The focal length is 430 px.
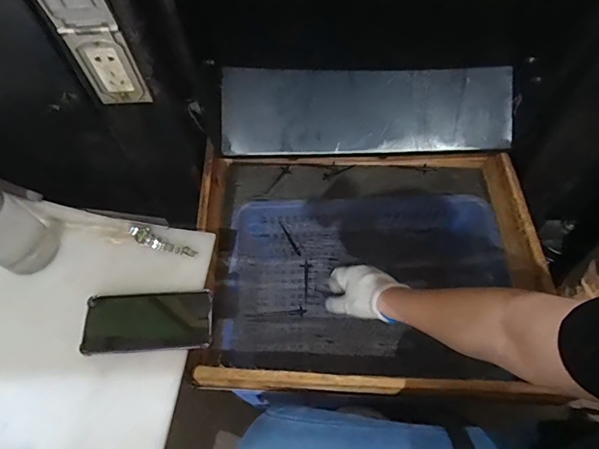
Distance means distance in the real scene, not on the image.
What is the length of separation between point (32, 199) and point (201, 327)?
0.27 metres

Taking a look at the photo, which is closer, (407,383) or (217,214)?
(407,383)

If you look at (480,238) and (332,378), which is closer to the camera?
(332,378)

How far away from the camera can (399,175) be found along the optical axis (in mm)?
821

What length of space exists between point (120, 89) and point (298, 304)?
16.51 inches

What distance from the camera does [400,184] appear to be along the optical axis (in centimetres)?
81.4

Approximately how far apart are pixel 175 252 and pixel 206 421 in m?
0.43

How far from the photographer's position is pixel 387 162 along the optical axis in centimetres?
81.6

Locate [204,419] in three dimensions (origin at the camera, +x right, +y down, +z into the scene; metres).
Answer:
(-0.186, 0.380, 0.838)

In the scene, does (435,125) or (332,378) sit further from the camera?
(435,125)

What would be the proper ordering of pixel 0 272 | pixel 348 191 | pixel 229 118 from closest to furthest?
pixel 0 272
pixel 229 118
pixel 348 191

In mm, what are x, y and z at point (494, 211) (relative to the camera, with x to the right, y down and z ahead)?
(337, -22, 741)

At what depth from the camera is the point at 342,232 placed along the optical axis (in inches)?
32.06

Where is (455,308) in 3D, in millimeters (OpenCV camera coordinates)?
(172, 92, 469)

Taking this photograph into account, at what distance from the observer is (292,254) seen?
2.479 ft

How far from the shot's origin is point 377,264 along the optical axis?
0.79 m

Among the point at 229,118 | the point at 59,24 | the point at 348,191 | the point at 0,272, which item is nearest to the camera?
the point at 59,24

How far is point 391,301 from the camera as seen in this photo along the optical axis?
22.33 inches

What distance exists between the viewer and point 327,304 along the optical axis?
0.69 m

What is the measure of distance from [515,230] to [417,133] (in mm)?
226

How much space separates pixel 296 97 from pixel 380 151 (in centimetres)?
16.9

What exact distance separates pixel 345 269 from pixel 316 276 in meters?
0.07

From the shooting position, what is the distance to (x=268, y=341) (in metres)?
0.69
